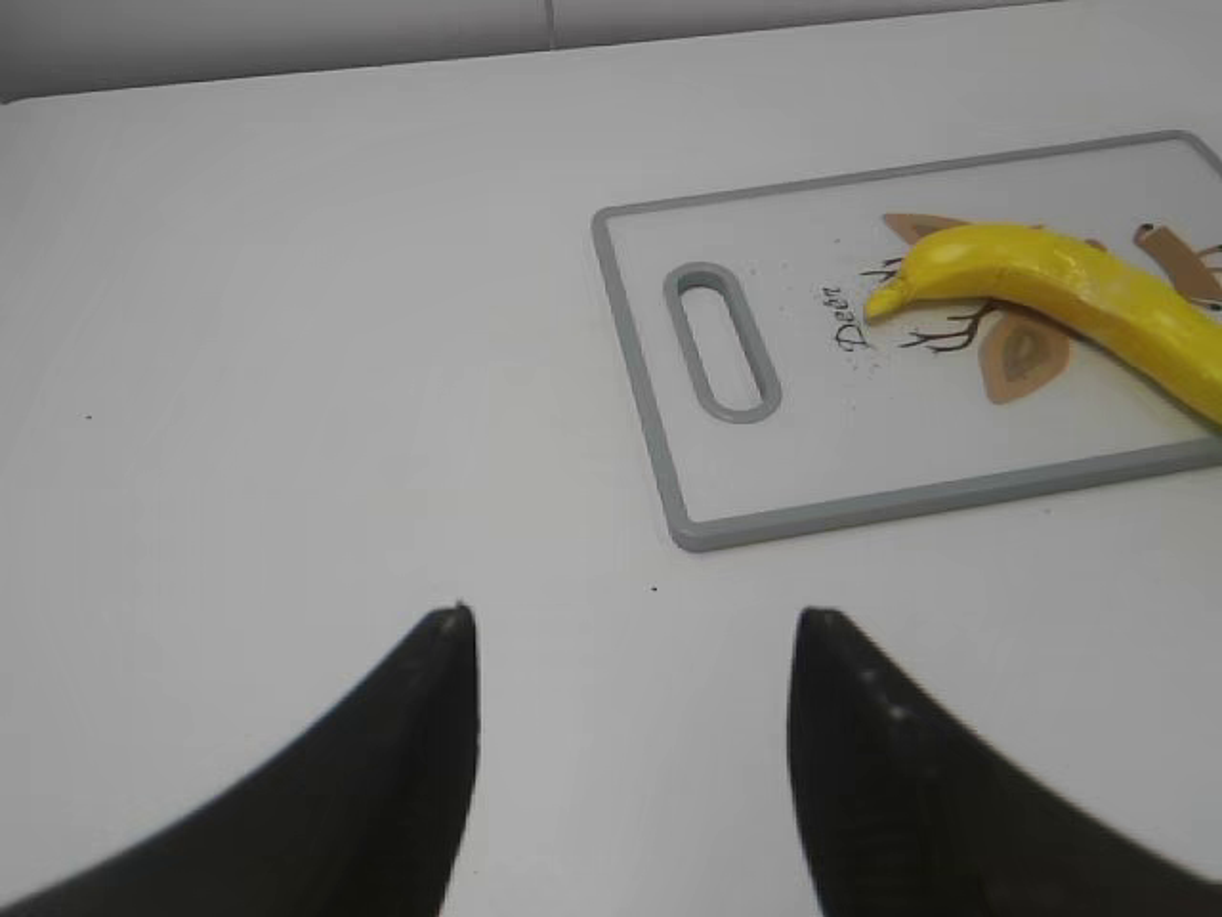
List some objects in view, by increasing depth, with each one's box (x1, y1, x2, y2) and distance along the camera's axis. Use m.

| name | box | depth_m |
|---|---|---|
| white cutting board | [594, 134, 1222, 550] | 0.424 |
| yellow banana | [865, 224, 1222, 424] | 0.428 |

